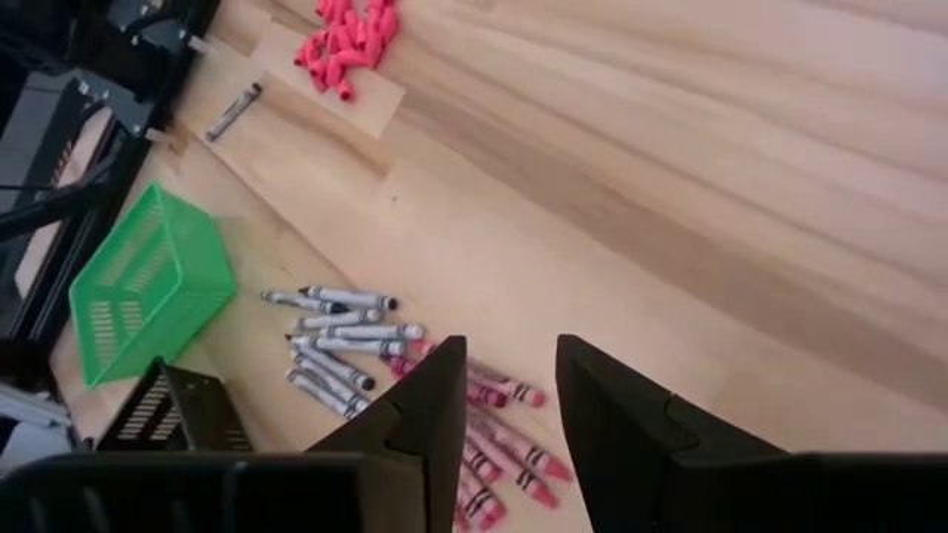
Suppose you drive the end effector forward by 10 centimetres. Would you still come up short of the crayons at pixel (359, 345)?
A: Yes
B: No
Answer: A
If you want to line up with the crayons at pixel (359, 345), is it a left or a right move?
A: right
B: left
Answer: B
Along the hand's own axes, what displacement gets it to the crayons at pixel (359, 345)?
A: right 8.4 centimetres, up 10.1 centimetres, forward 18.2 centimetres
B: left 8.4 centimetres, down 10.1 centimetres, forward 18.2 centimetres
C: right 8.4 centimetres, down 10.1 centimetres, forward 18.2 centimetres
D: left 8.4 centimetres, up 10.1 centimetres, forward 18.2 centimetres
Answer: B
